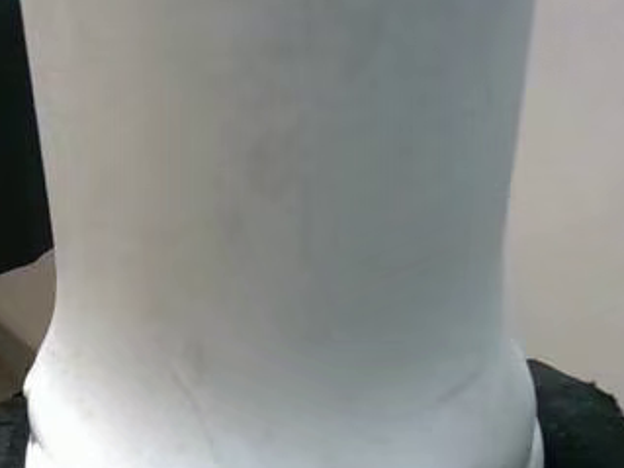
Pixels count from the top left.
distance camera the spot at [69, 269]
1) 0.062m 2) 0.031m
1
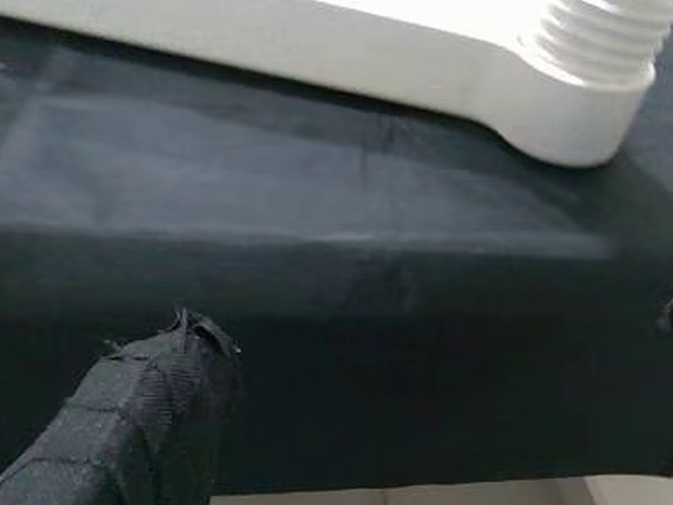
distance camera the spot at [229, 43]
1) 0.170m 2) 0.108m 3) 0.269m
3
